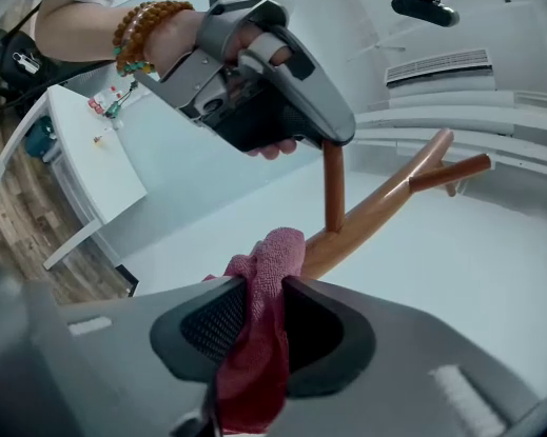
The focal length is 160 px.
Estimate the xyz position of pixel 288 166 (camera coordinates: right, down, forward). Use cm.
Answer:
(14.0, -48.0, 142.8)

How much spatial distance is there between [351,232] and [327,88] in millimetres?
120

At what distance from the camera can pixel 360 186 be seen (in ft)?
4.305

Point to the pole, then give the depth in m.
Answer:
(375,213), 0.138 m

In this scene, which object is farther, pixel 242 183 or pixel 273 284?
pixel 242 183

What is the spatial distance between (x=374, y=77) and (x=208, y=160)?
83.59 inches

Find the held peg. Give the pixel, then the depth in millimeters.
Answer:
(334, 182), 126 millimeters

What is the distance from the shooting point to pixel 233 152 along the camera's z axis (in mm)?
1213

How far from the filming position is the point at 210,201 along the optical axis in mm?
1288

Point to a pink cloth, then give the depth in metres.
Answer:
(261, 324), 0.096 metres

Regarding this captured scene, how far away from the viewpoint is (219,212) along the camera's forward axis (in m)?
1.347

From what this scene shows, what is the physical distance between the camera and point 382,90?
4.512 feet

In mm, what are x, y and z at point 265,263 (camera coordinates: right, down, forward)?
(-5, 28, 98)

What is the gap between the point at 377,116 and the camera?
1099mm

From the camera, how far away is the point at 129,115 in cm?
79.3

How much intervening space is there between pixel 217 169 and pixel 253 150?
1196 millimetres

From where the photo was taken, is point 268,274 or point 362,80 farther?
point 362,80

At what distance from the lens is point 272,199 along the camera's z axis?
148.5 cm

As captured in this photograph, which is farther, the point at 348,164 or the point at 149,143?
the point at 348,164

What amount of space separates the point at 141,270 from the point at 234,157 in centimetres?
141.7
